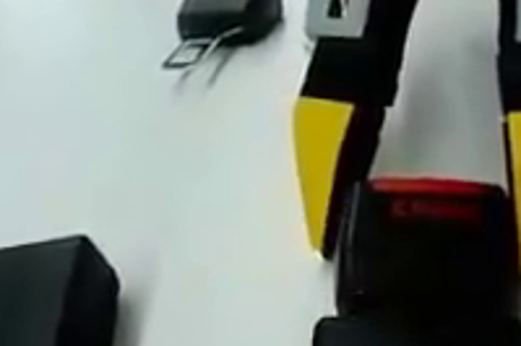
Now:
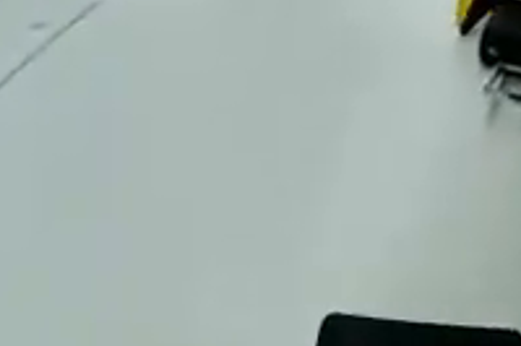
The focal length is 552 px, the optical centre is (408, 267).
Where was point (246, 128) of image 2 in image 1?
[3, 141]
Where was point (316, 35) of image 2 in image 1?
[70, 54]
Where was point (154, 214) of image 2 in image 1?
out of view
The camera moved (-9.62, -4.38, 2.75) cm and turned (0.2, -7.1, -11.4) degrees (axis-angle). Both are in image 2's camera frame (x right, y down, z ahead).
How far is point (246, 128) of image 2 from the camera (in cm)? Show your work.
Match in image 1: (3, 141)
Lens distortion: too large to triangulate
Depth ≈ 22.3 cm
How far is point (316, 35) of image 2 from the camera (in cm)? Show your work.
Match in image 1: (70, 54)
Lens distortion: too large to triangulate
Depth ≈ 27.7 cm
